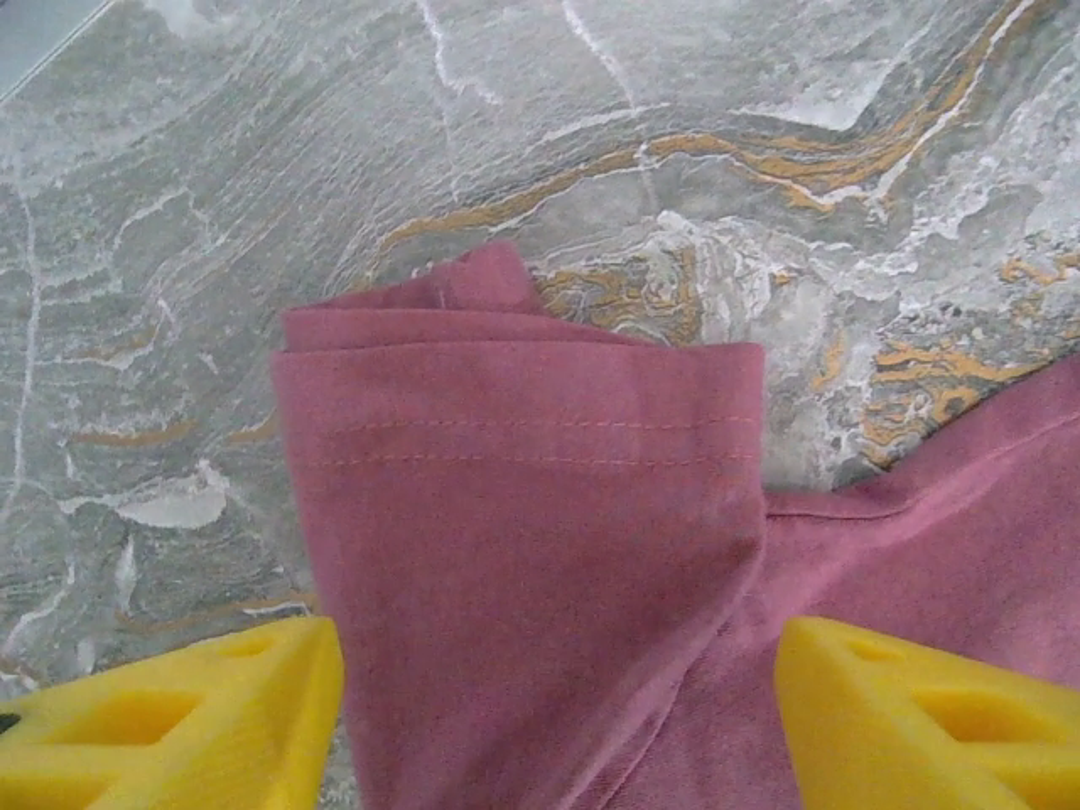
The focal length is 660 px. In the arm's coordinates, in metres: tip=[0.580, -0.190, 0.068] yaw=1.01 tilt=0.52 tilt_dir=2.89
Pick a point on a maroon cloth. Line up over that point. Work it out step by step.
Maroon cloth: pixel (561, 569)
Where the gripper would land: (586, 601)
Offset right in the image ~ -0.005 m
Offset up in the image ~ 0.006 m
Image right, in the arm's axes = (cos(yaw), sin(yaw)) = (cos(1.01), sin(1.01)) = (0.532, 0.847)
Image up, in the arm's axes = (-sin(yaw), cos(yaw)) = (-0.847, 0.532)
Move = offset right * image right + offset up * image up = -0.005 * (0.532, 0.847) + 0.006 * (-0.847, 0.532) = (-0.008, -0.001) m
Target = tip + move = (0.580, -0.190) + (-0.008, -0.001) = (0.572, -0.191) m
Distance to move = sqrt((-0.008)**2 + (-0.001)**2) = 0.008 m
Already lined up (within 0.02 m)? 0.008 < 0.02, so yes
